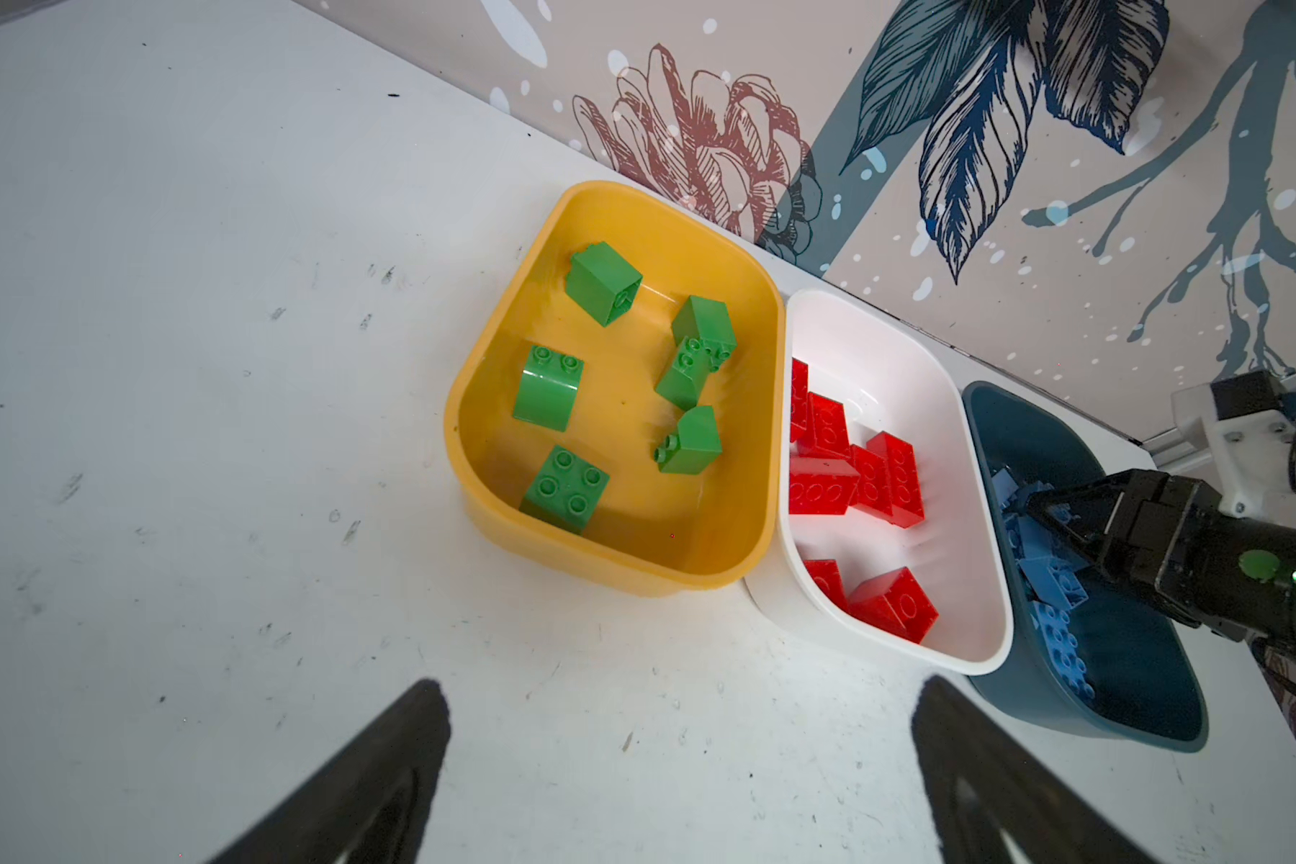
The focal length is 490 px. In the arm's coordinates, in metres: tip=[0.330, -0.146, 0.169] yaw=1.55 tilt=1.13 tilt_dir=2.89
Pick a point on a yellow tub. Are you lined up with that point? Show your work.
Yellow tub: at (677, 532)
Going straight down, the gripper lands at: (519, 750)
Gap right in the image ≈ 0.074 m
Gap up in the image ≈ 0.104 m
Image right, in the arm's axes = (cos(yaw), sin(yaw)) = (cos(1.55), sin(1.55)) = (0.021, 1.000)
Image up, in the arm's axes = (-sin(yaw), cos(yaw)) = (-1.000, 0.021)
Move = gap right × image right + gap up × image up = 0.074 × (0.021, 1.000) + 0.104 × (-1.000, 0.021) = (-0.102, 0.076) m
Goal = tip + move = (0.330, -0.146) + (-0.102, 0.076) = (0.228, -0.070) m
Length of the move = √((-0.102)² + 0.076²) = 0.127 m
Lined up (within 0.02 m)? 0.127 ≥ 0.02, so no
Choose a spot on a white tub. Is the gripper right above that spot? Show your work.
White tub: at (875, 370)
Going straight down, the gripper lands at: (519, 750)
Gap right in the image ≈ 0.250 m
Gap up in the image ≈ 0.260 m
Image right, in the arm's axes = (cos(yaw), sin(yaw)) = (cos(1.55), sin(1.55)) = (0.021, 1.000)
Image up, in the arm's axes = (-sin(yaw), cos(yaw)) = (-1.000, 0.021)
Move = gap right × image right + gap up × image up = 0.250 × (0.021, 1.000) + 0.260 × (-1.000, 0.021) = (-0.255, 0.255) m
Goal = tip + move = (0.330, -0.146) + (-0.255, 0.255) = (0.075, 0.109) m
Length of the move = √((-0.255)² + 0.255²) = 0.361 m
Lined up (within 0.02 m)? 0.361 ≥ 0.02, so no
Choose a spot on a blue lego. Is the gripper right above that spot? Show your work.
Blue lego: at (1052, 622)
Going straight down, the gripper lands at: (519, 750)
Gap right in the image ≈ 0.375 m
Gap up in the image ≈ 0.078 m
Image right, in the arm's axes = (cos(yaw), sin(yaw)) = (cos(1.55), sin(1.55)) = (0.021, 1.000)
Image up, in the arm's axes = (-sin(yaw), cos(yaw)) = (-1.000, 0.021)
Move = gap right × image right + gap up × image up = 0.375 × (0.021, 1.000) + 0.078 × (-1.000, 0.021) = (-0.070, 0.377) m
Goal = tip + move = (0.330, -0.146) + (-0.070, 0.377) = (0.260, 0.231) m
Length of the move = √((-0.070)² + 0.377²) = 0.383 m
Lined up (within 0.02 m)? 0.383 ≥ 0.02, so no
